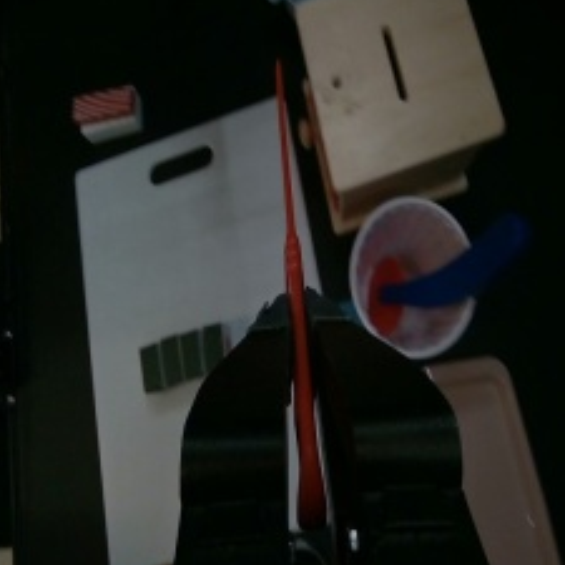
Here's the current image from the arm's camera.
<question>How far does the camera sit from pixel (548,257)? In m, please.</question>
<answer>I'd estimate 0.417 meters.</answer>
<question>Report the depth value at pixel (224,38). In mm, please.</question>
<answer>Roughly 530 millimeters.</answer>
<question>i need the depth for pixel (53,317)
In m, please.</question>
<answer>About 0.474 meters from the camera.</answer>
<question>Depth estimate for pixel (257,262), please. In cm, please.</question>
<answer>Estimated at 45.4 centimeters.</answer>
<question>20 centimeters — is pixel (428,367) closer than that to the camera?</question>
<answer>No</answer>
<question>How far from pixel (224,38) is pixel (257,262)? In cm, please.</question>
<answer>Just about 25.1 centimeters.</answer>
